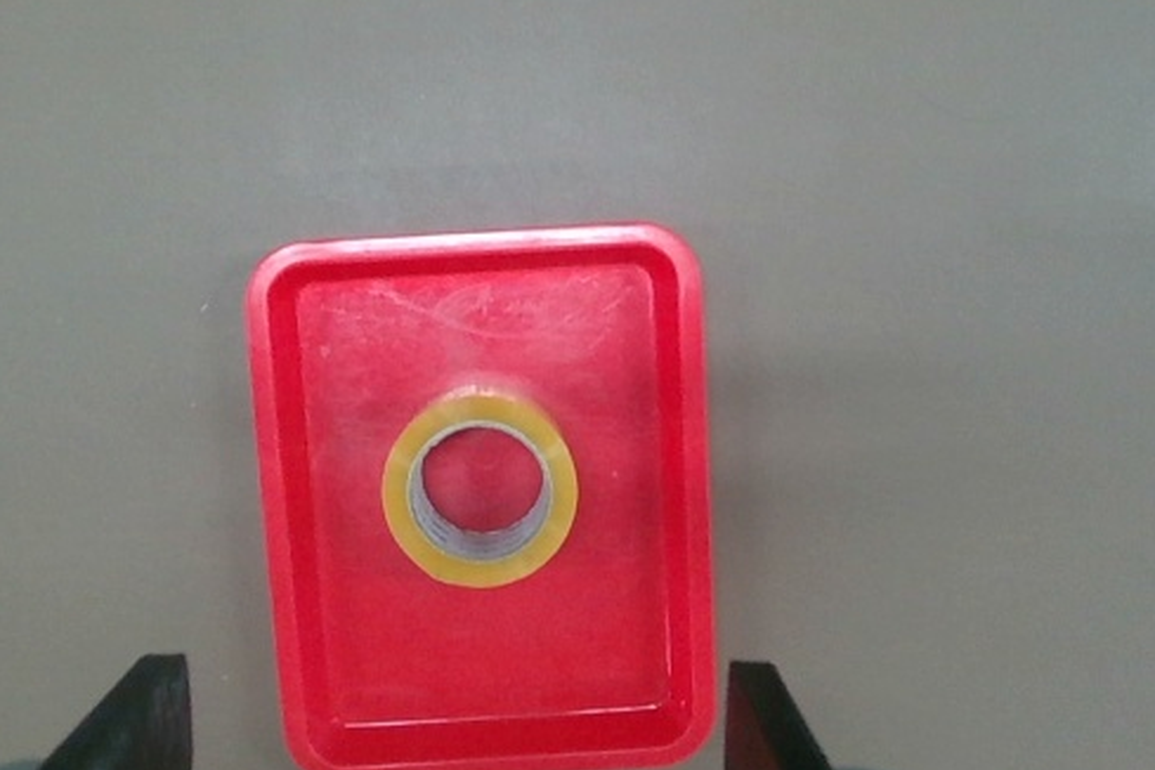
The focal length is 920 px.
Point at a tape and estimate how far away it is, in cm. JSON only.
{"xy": [466, 558], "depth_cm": 52.7}
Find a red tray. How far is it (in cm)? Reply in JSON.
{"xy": [560, 660], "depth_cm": 58.2}
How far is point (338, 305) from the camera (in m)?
0.558
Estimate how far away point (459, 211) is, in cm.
55.6
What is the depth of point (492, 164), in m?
0.553
